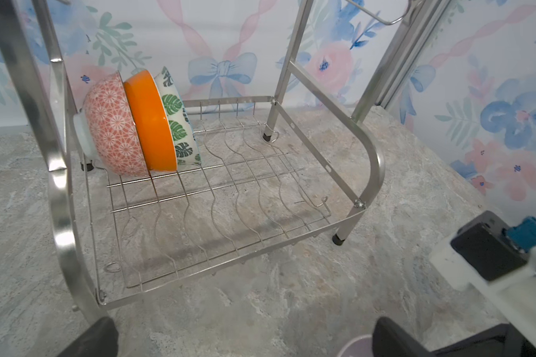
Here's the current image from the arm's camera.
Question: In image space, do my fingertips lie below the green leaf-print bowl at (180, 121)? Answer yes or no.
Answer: yes

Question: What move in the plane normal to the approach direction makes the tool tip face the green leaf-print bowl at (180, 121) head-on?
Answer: left by 0.070 meters, up by 0.009 meters

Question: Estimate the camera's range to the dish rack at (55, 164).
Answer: 0.188 meters

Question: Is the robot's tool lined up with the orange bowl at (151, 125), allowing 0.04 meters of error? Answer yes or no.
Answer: no

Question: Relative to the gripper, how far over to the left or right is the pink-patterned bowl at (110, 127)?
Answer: left by 0.133 meters

